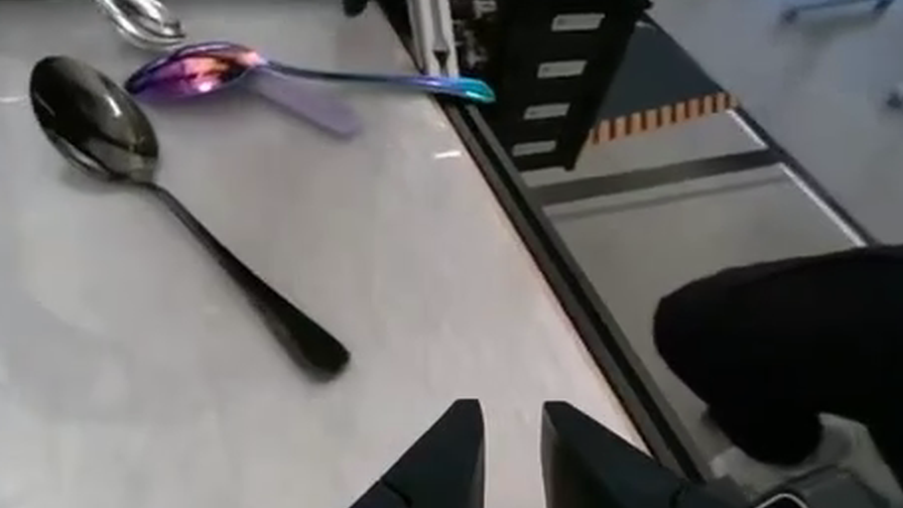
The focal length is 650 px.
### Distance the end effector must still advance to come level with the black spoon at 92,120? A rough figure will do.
About 8 inches

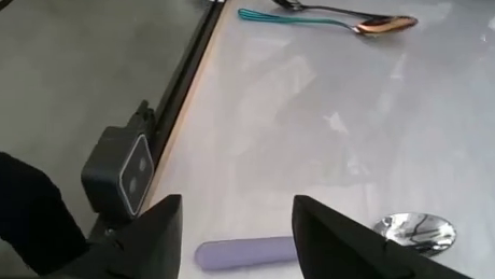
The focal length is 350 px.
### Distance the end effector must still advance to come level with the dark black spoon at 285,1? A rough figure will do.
About 15 inches

